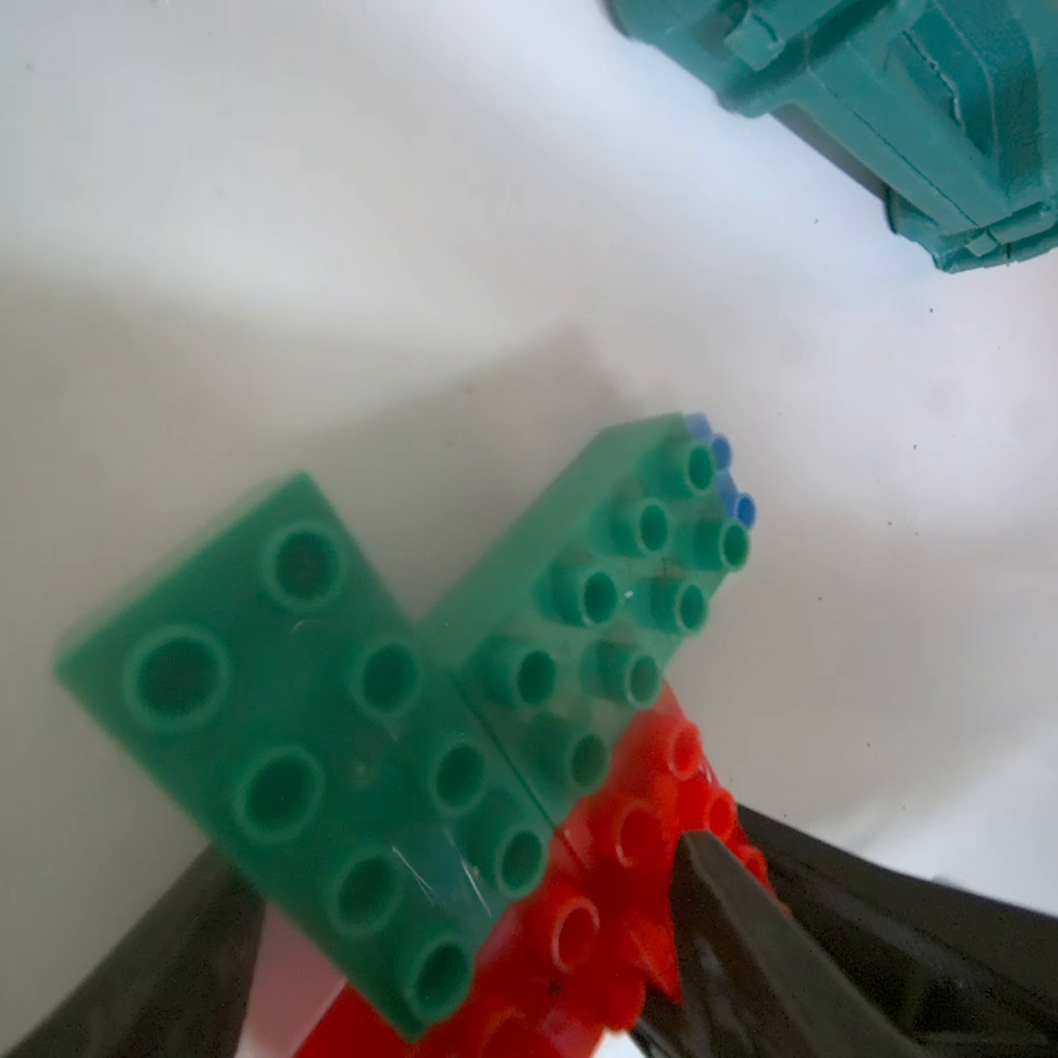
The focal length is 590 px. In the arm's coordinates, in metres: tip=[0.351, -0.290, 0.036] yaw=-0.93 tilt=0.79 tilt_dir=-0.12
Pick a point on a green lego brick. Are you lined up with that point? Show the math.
Green lego brick: at (559, 629)
Where the gripper would land if it went straight down: (468, 860)
Error right in the picture: about 0.010 m
Error up in the picture: about 0.035 m
Picture right, in the arm's axes = (cos(yaw), sin(yaw)) = (cos(-0.93), sin(-0.93)) = (0.598, -0.802)
Picture up, in the arm's axes = (-sin(yaw), cos(yaw)) = (0.802, 0.598)
Move = error right * picture right + error up * picture up = 0.010 * (0.598, -0.802) + 0.035 * (0.802, 0.598) = (0.034, 0.013) m
New position = tip + move = (0.351, -0.290) + (0.034, 0.013) = (0.385, -0.277) m
Distance to move = sqrt(0.034^2 + 0.013^2) = 0.036 m
Lined up (within 0.02 m)? 0.036 >= 0.02, so no
